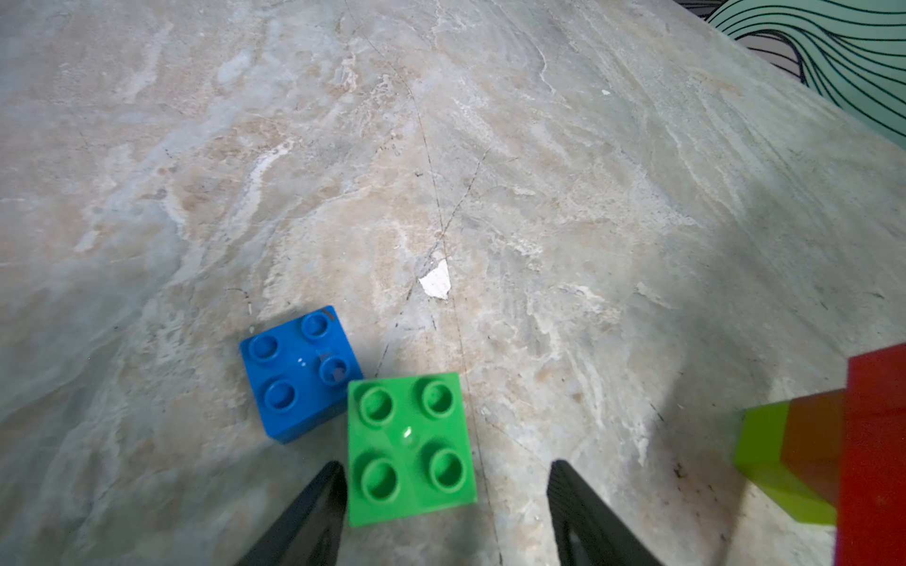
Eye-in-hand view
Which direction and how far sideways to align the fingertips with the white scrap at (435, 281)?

left by 0.2 inches

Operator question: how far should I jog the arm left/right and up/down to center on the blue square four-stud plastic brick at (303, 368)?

left by 1.9 inches, up by 0.7 inches

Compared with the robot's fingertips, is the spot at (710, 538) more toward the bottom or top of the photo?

bottom

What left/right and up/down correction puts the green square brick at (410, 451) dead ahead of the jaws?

left by 0.4 inches, up by 0.6 inches

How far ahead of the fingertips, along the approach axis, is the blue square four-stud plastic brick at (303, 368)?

0.8 inches

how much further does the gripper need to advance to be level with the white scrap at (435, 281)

3.0 inches

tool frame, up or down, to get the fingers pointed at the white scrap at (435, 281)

up

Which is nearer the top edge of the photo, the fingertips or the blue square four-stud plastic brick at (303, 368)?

the blue square four-stud plastic brick at (303, 368)

